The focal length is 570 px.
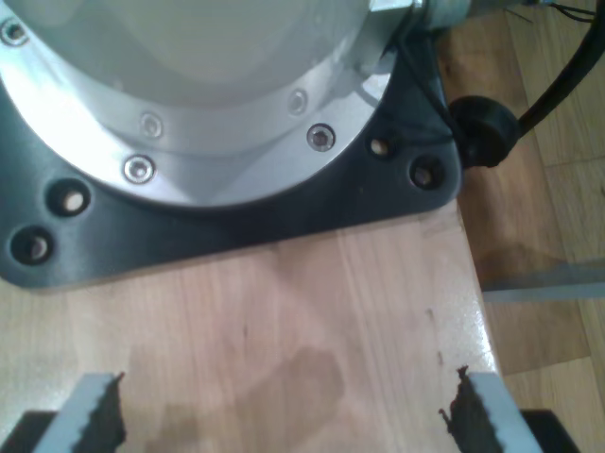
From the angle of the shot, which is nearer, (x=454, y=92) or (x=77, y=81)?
(x=77, y=81)

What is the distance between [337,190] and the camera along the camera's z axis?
17.2 centimetres

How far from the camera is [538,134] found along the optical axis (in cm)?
103.5

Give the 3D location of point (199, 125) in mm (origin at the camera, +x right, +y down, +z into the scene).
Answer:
(-20, -20, 111)

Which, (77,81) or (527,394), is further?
(527,394)

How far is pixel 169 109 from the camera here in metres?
0.103

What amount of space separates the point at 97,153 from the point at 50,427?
0.263ft

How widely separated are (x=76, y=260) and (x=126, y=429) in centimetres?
5.3

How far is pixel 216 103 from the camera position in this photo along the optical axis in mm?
101

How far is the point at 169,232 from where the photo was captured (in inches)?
6.48

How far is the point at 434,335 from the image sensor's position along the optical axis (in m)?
0.189

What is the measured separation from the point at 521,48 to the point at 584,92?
14.7cm

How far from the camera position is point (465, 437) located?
0.122 metres

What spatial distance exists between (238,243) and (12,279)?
68 millimetres

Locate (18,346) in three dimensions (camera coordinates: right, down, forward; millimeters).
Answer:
(-85, 34, 173)

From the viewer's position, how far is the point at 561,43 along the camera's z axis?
3.686 ft

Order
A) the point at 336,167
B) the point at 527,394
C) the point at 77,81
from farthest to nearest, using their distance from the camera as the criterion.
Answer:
the point at 527,394, the point at 336,167, the point at 77,81

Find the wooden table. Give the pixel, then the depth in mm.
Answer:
[312,322], 185 mm
